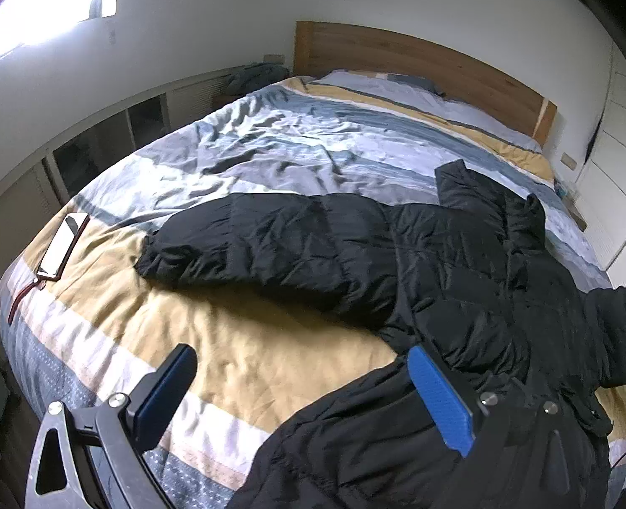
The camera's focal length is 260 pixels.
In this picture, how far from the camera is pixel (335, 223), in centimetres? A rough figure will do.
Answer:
~36 centimetres.
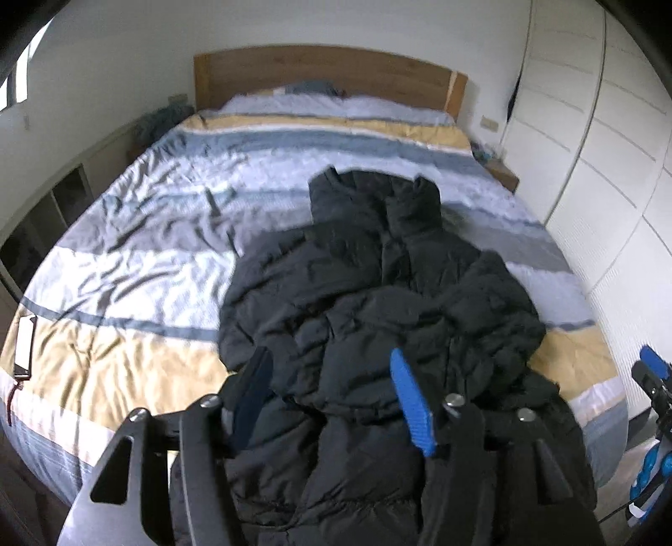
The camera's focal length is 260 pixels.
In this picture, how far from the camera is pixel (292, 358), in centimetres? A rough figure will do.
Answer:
~26 centimetres.
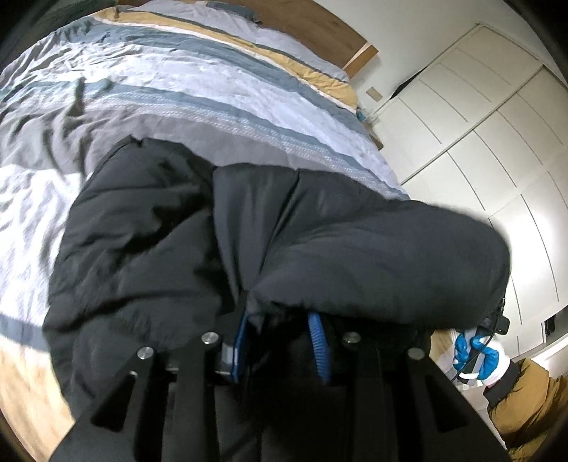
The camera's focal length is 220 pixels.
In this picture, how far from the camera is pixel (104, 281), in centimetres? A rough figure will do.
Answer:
~9 centimetres.
